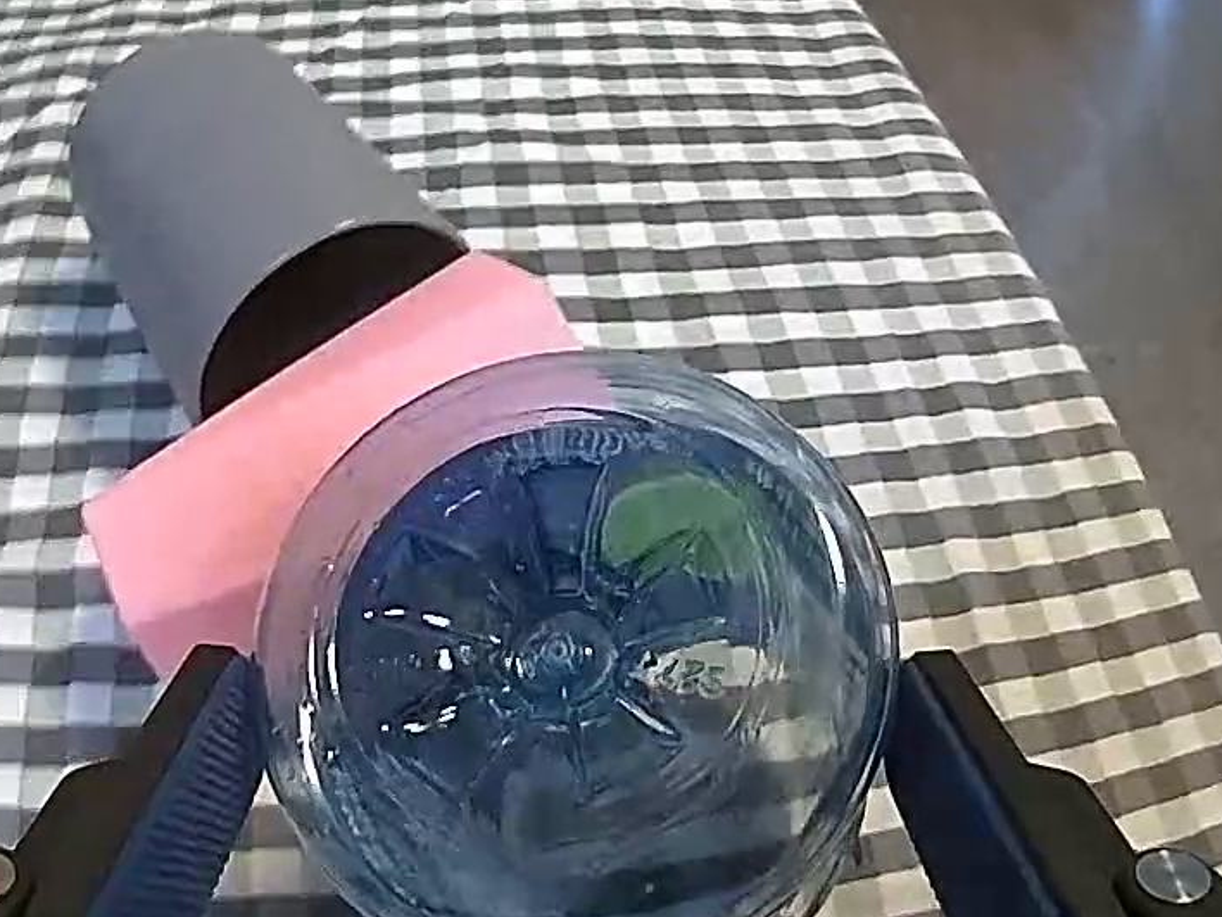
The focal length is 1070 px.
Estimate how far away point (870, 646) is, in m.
0.109
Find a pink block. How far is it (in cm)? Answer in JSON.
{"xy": [194, 529], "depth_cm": 17.9}
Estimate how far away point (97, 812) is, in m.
0.079
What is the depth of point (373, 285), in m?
0.218
